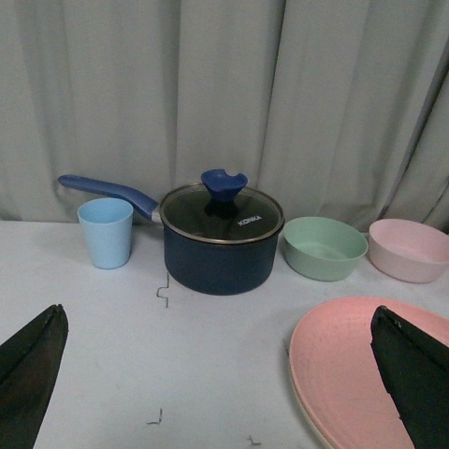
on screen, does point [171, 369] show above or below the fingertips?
In the picture, point [171, 369] is below the fingertips.
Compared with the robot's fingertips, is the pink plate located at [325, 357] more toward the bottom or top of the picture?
The pink plate located at [325, 357] is closer to the bottom edge than the robot's fingertips.
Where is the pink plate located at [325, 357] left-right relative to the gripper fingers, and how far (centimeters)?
Roughly 15.1 centimeters right for the pink plate located at [325, 357].
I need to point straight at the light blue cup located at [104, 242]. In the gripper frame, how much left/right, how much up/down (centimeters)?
To line the gripper up with the light blue cup located at [104, 242] in its own frame, it should move 10.9 centimeters left and 20.2 centimeters down.
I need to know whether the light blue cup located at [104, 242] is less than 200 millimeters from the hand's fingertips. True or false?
false
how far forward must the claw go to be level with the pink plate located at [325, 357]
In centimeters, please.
19.9 centimeters more.
